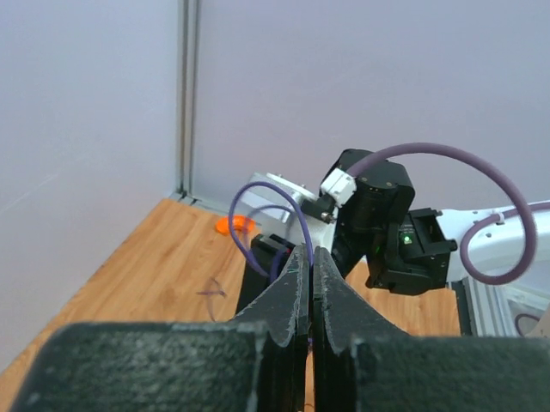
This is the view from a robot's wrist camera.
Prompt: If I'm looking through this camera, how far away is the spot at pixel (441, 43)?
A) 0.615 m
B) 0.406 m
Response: A)

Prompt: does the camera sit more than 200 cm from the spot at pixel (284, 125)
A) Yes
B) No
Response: B)

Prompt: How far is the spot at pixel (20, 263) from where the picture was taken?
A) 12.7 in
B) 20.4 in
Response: B)

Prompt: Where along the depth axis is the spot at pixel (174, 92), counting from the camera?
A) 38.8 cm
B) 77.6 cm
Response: B)

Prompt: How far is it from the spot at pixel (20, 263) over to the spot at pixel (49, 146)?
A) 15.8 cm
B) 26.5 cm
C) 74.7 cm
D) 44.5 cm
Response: A)

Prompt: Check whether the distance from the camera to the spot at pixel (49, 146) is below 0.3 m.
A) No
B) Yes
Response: A)

